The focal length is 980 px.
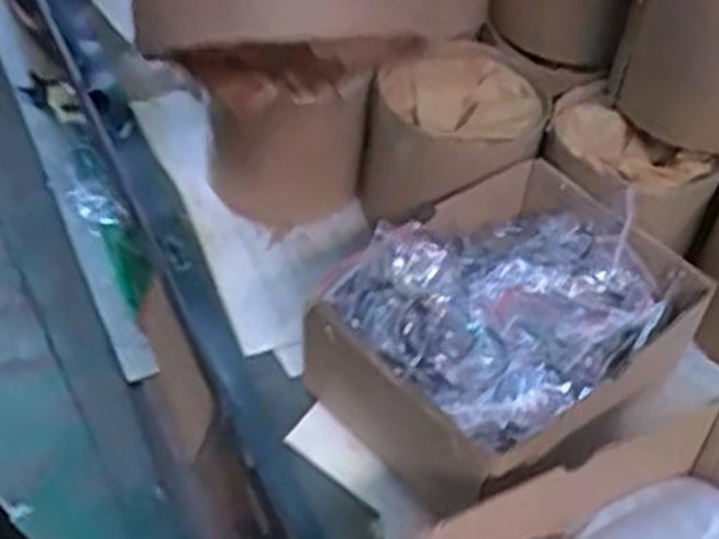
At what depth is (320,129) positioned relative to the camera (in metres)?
0.71

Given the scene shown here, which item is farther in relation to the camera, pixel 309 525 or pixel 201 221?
pixel 201 221

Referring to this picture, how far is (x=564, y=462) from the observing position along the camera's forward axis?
0.49m

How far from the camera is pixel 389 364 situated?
523 mm

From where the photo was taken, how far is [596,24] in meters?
0.67

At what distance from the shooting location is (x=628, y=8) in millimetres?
655

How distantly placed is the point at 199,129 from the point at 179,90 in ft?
0.17

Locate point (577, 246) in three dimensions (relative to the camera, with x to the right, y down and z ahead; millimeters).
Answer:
(138, -14, 618)

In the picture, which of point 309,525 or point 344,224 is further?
point 344,224

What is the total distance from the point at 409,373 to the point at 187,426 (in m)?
0.45

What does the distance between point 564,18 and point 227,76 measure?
1.187 ft

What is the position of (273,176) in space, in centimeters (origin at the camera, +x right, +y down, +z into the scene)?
(-6.5, -7.0, 74.1)

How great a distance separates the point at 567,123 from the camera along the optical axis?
67.8 centimetres

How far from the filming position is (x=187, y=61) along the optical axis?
415mm

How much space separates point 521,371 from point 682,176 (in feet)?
0.64

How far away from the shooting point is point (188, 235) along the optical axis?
689 millimetres

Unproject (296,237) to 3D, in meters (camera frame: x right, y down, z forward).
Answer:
(-0.046, -0.024, 0.724)

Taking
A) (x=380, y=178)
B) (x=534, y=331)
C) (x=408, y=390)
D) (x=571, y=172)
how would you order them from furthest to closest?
(x=380, y=178)
(x=571, y=172)
(x=534, y=331)
(x=408, y=390)

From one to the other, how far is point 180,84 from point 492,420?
0.43 metres

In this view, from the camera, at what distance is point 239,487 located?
961 mm

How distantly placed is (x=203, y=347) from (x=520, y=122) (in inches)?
10.51

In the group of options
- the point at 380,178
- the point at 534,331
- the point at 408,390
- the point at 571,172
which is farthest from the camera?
the point at 380,178

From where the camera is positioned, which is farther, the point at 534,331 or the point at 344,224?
the point at 344,224
